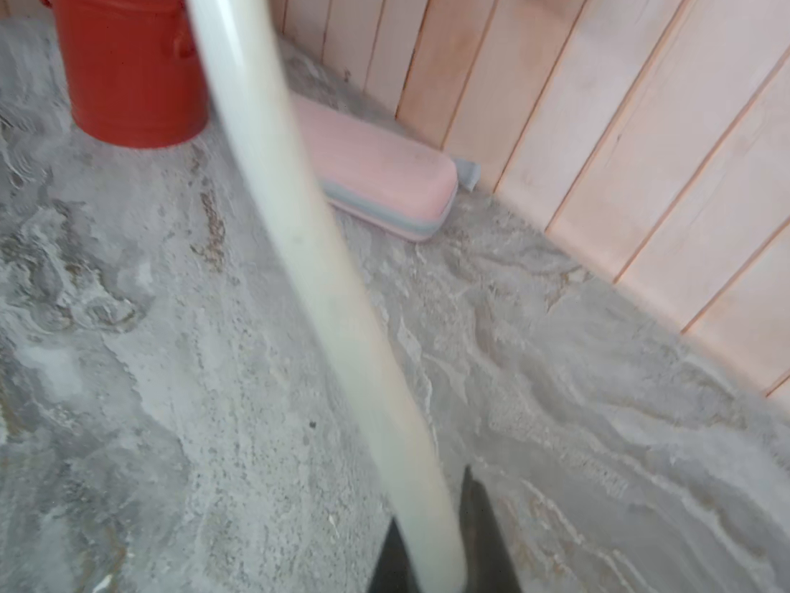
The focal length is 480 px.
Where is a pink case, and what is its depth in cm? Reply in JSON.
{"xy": [389, 179], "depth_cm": 35.3}
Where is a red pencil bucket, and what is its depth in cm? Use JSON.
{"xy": [135, 80], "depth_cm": 31.9}
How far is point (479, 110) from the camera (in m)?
0.464
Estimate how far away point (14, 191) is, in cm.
29.6
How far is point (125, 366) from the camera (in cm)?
24.4
